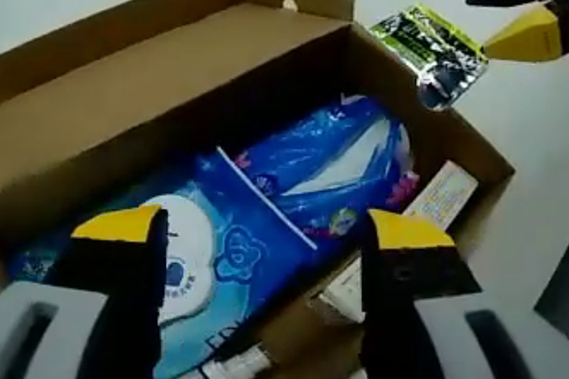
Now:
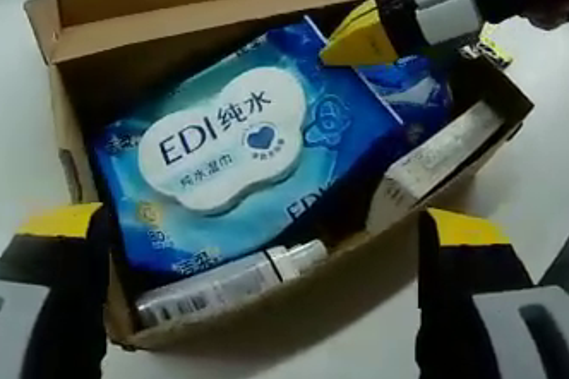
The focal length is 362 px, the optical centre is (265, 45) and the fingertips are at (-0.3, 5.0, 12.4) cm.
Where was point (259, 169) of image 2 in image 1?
[172, 306]
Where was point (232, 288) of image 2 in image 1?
out of view
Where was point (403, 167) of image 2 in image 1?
[342, 285]
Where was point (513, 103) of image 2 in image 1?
[489, 163]
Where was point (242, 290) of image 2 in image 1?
out of view
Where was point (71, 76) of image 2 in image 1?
out of view
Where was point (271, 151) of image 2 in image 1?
[182, 288]
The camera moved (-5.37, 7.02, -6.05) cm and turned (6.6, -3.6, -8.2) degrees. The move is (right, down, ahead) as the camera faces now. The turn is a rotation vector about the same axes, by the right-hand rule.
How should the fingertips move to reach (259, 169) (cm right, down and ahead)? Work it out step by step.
Same point in image 1: (172, 306)
Lens distortion: too large to triangulate
Depth by eye ≈ 19.7 cm
Right of the camera ≈ -0.3 cm
Down from the camera ≈ 7.0 cm
From the fingertips = (right, down, depth) − fingertips = (-0.3, 7.0, 19.7) − (-0.3, 5.0, 12.4) = (0.0, 2.0, 7.3) cm
Between the fingers? no
